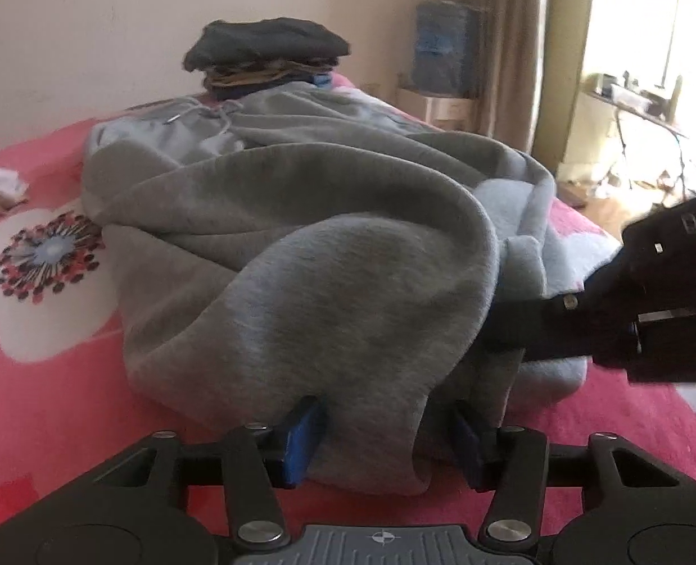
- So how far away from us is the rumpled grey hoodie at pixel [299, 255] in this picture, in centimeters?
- About 14.2 cm
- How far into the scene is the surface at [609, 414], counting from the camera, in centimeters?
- About 17.4 cm
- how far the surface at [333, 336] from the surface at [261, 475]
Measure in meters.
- About 0.064 m
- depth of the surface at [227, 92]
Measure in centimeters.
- About 68.1 cm
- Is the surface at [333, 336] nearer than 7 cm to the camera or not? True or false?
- False
